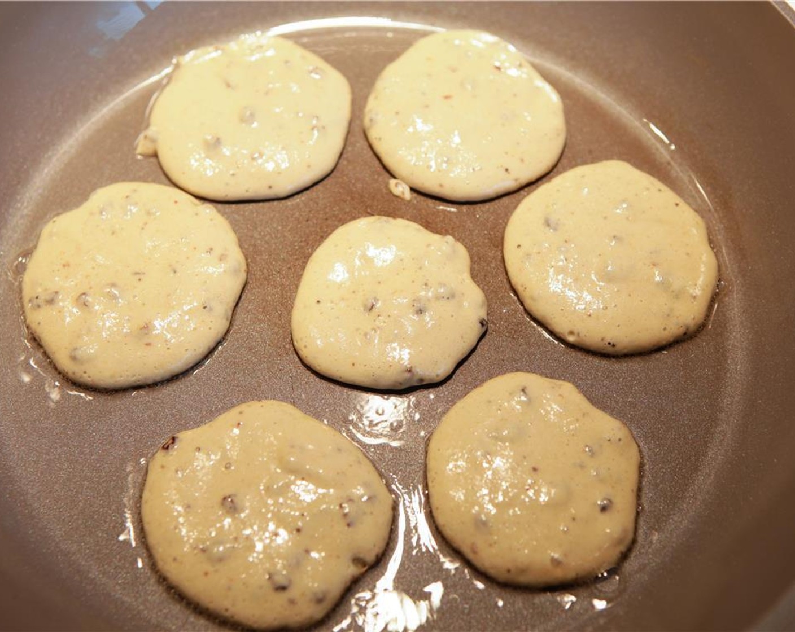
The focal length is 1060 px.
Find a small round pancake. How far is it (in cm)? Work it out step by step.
Location: (132, 285)
Opposite edges: (35, 334), (234, 233)
Size in the image = √((234 − 35)² + (334 − 233)²) = 223 px
True size ≈ 7.2 cm
Distance = focal length × true size ÷ size in the image = 1060 × 7.2 ÷ 223 = 34.2 cm
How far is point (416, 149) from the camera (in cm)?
36.8
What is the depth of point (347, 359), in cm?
33.3
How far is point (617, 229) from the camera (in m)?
0.354
